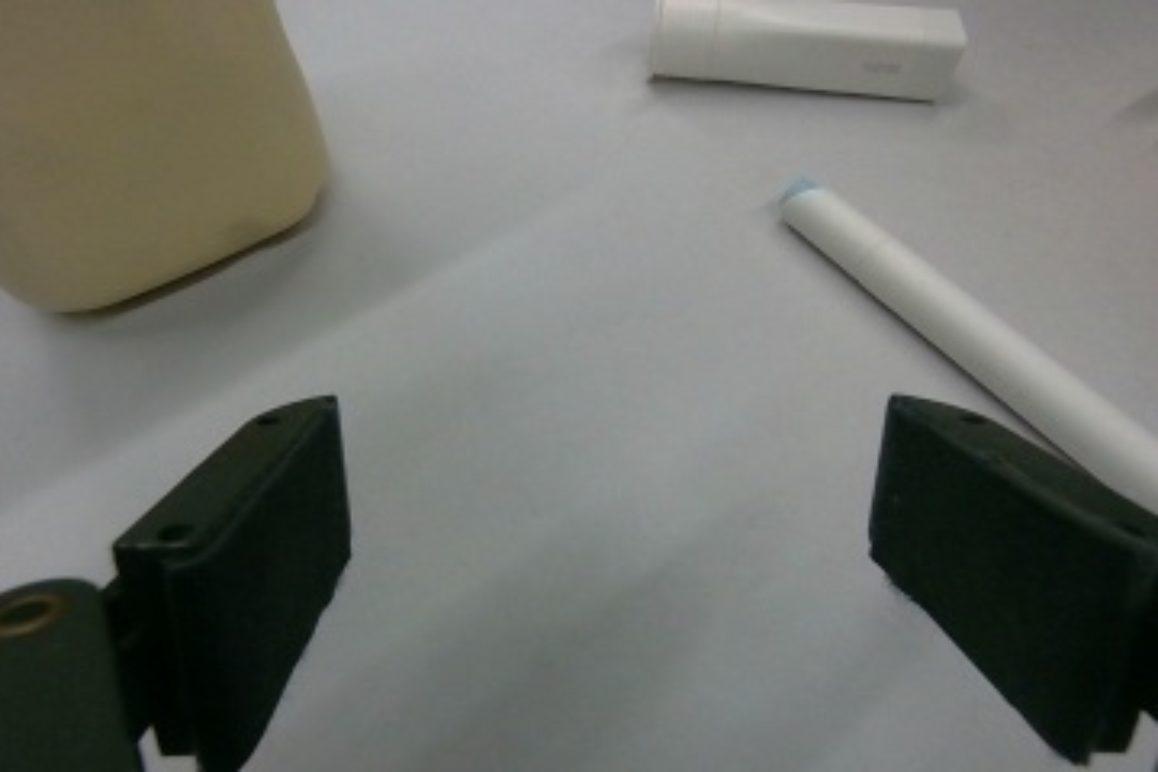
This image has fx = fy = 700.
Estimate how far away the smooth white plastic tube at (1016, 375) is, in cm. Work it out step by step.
True size ≈ 1.2 cm
Opposite edges: (1000, 396), (1037, 351)
Size in pixels = √((1037 - 1000)² + (396 - 351)²) = 58 px
Depth = focal length × true size / size in pixels = 700 × 1.2 / 58 = 14.5 cm
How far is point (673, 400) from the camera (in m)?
0.15
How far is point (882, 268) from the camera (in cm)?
16.3
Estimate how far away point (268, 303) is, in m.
0.17
